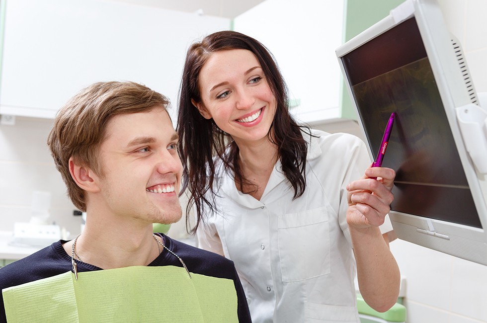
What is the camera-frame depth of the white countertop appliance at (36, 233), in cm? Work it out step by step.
Edges: (13, 233), (61, 237)
Actual span across the view ≈ 23.0 cm
Span in pixels = √((61 − 13)² + (237 − 233)²) = 48 px
Focal length ≈ 510 px
Distance from the camera = focal length × actual span / span in pixels = 510 × 23.0 / 48 = 244.4 cm
